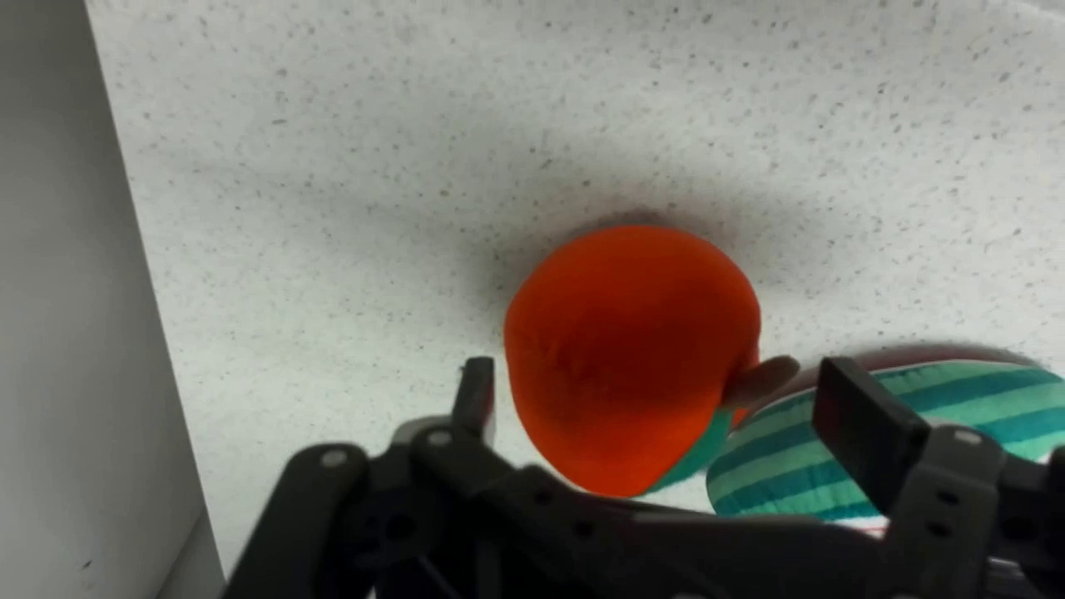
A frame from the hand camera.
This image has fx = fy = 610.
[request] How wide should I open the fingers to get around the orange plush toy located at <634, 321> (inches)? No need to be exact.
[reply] 3 in
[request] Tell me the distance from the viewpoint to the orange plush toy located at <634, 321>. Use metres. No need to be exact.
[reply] 0.18 m
